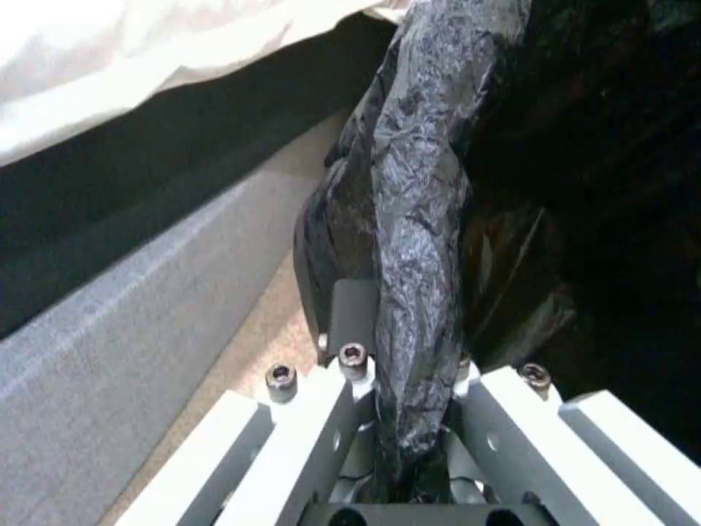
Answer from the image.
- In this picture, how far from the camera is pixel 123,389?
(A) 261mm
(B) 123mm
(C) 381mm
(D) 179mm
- C
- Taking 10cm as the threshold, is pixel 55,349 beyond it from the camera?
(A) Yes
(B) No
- A
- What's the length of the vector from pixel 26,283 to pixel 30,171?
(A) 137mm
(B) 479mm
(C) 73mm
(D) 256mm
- C
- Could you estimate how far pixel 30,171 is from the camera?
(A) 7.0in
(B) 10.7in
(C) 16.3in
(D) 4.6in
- B
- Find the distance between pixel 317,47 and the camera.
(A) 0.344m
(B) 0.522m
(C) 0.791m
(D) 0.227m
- B
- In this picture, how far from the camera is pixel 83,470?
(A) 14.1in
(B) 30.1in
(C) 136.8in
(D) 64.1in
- A
